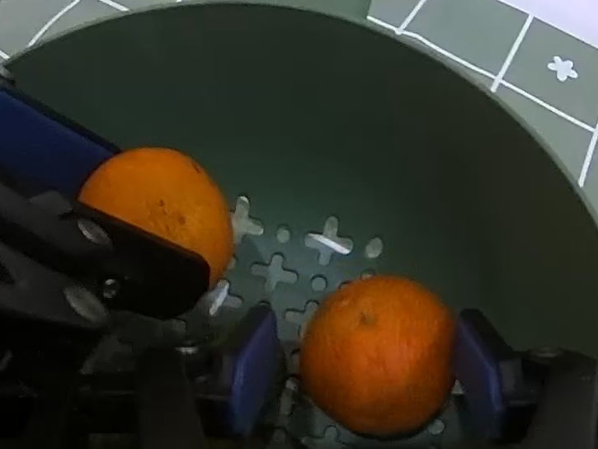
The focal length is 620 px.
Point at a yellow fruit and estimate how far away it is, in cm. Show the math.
Location: (157, 191)
Edges: (106, 161), (233, 240)
Span in the image = sqrt((233 - 106)^2 + (240 - 161)^2) = 150 px
True span ≈ 3.9 cm
Depth = focal length * true span / span in the image = 620 * 3.9 / 150 = 16.1 cm
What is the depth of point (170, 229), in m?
0.145
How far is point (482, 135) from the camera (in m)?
0.155
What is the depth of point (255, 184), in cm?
20.5
